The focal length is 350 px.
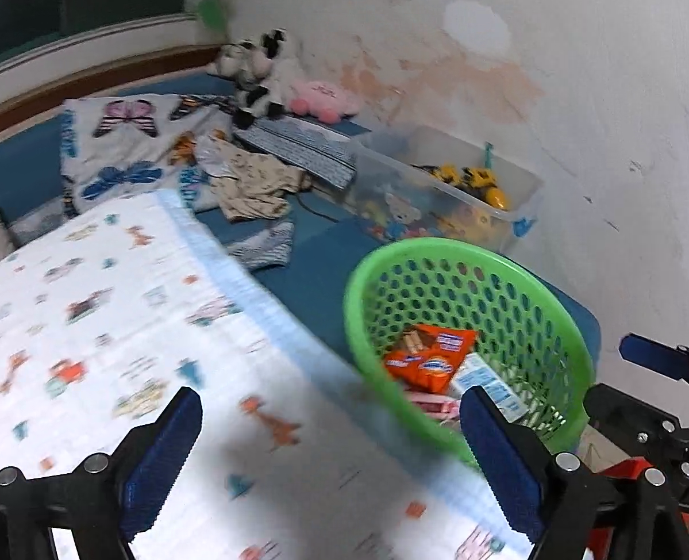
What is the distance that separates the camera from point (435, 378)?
35.9 centimetres

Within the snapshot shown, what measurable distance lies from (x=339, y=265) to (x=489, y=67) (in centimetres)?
65.0

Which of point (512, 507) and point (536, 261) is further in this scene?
point (536, 261)

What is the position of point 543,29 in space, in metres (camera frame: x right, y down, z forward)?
(0.482, -0.602, 0.584)

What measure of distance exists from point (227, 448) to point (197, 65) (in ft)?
5.162

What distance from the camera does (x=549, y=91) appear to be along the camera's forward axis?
0.663 m

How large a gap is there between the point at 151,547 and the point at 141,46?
2000 millimetres

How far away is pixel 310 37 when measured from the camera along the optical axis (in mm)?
1054

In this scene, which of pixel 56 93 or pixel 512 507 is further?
pixel 56 93

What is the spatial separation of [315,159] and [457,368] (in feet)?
2.654

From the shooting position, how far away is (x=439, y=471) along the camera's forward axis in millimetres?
212

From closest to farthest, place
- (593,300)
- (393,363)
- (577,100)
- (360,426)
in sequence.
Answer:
(360,426), (393,363), (577,100), (593,300)

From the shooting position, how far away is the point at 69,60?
1039mm

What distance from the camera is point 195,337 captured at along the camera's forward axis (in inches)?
10.90

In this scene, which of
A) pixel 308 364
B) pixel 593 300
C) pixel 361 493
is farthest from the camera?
pixel 593 300

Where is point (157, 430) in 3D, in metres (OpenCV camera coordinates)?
(-0.049, 0.040, 0.078)

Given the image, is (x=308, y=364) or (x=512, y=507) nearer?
(x=512, y=507)

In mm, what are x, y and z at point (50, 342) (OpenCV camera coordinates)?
(-276, 56, 244)

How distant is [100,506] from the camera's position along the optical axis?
0.159 feet

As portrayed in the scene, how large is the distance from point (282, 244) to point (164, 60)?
1.070m

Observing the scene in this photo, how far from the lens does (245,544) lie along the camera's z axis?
163 millimetres

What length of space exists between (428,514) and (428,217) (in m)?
0.650

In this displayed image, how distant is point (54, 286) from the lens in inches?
11.71
